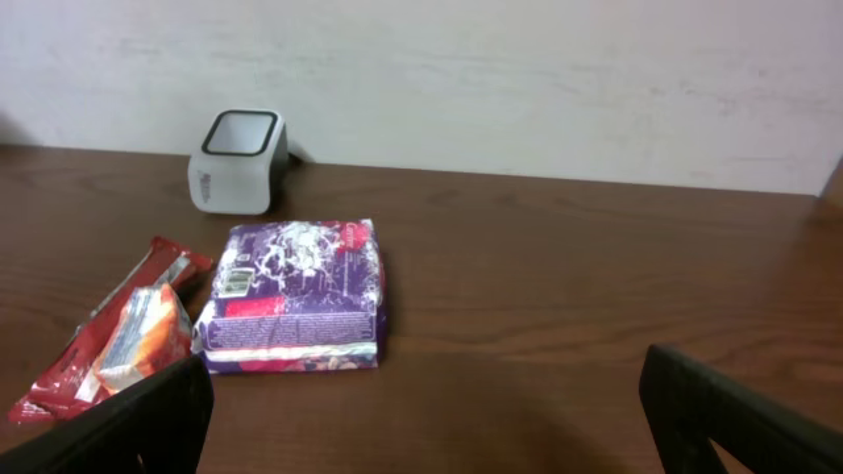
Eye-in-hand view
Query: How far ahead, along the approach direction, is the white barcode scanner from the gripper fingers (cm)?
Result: 36.9 centimetres
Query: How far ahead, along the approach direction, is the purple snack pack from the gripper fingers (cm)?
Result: 15.2 centimetres
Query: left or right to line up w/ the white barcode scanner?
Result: Left
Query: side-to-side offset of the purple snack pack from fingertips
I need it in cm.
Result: Left: 7.9 centimetres
